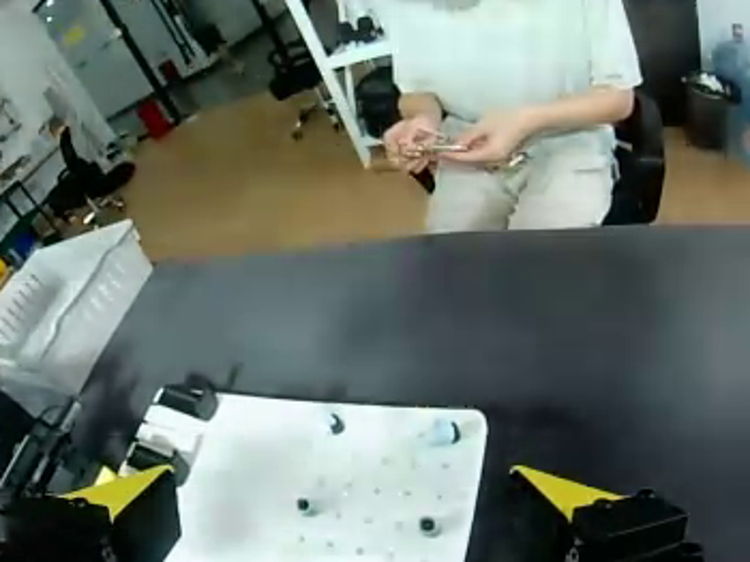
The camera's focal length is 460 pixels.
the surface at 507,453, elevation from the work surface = 0.000 m.
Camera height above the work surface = 0.260 m.
